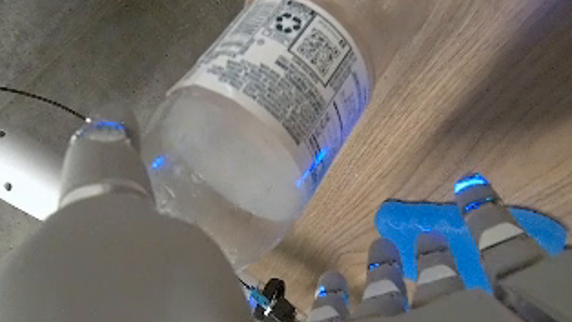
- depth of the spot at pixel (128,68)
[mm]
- Somewhere near 1074 mm.
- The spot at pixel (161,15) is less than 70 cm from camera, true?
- No.
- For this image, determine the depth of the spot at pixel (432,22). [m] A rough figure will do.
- Close to 0.24 m.
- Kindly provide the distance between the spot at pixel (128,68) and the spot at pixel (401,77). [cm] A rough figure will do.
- The distance is about 96 cm.
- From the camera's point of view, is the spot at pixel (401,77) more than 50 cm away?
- No.
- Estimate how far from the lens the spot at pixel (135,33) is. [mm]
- Looks like 1122 mm.
